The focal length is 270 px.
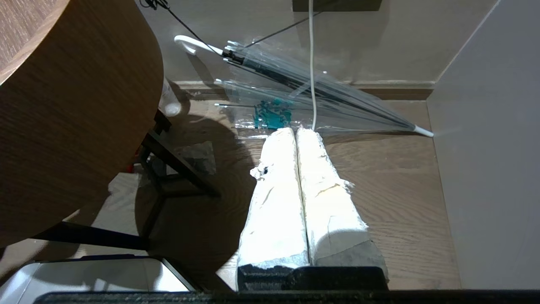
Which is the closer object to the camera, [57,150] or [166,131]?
[57,150]

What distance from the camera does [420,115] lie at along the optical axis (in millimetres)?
796

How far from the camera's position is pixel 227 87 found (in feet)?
2.292

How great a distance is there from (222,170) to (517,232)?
25.99 inches

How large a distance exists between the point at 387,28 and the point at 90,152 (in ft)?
1.995

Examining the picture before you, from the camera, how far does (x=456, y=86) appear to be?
65.1 cm

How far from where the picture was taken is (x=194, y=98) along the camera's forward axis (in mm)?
886

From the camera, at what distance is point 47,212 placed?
27.8cm

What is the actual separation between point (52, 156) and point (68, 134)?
0.024 metres

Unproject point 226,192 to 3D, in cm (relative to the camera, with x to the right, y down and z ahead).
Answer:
(-12.5, 10.7, 76.6)

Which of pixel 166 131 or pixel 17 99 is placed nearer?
pixel 17 99

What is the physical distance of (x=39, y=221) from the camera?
0.281 meters

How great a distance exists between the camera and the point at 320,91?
0.666 meters

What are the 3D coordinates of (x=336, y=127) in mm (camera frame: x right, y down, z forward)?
(180, -74, 744)

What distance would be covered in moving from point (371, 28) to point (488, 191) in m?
0.413

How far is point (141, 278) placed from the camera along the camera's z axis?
0.449 meters

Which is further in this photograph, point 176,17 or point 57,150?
point 176,17

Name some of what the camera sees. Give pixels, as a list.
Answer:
- folded clear umbrella (320,97)
